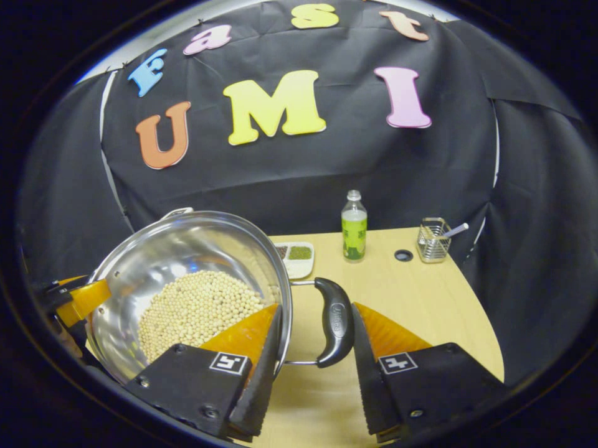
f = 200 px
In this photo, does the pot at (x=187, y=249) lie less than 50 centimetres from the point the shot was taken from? Yep.
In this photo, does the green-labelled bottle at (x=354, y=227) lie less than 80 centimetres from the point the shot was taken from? Yep.
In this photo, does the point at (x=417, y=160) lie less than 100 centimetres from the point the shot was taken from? Yep.
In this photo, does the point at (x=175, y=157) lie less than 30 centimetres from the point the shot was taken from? Nope.
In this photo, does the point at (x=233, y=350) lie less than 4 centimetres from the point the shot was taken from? Nope.
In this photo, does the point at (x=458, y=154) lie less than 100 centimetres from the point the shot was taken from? Yep.
